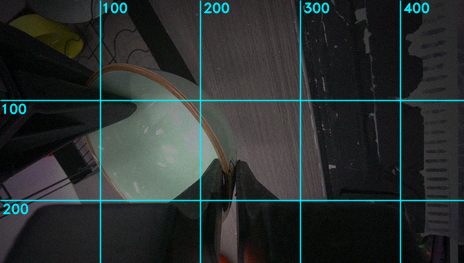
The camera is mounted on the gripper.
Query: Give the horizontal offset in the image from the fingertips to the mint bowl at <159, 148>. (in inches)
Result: 2.2 in left.
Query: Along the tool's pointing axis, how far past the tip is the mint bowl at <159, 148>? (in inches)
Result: 1.2 in.
